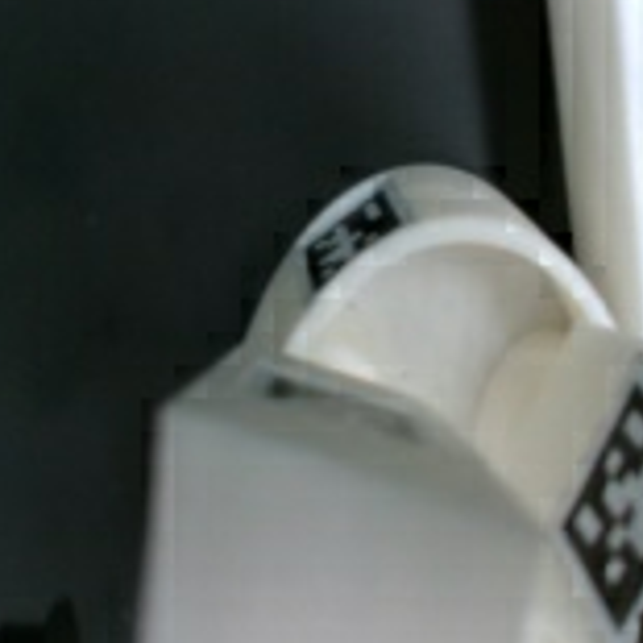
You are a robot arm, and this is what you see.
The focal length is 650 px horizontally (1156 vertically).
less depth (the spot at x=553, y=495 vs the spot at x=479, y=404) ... The spot at x=553, y=495
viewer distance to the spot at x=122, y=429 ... 162 mm
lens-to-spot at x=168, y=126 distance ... 150 mm
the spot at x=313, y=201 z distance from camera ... 158 mm
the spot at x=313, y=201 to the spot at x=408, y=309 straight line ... 27 mm
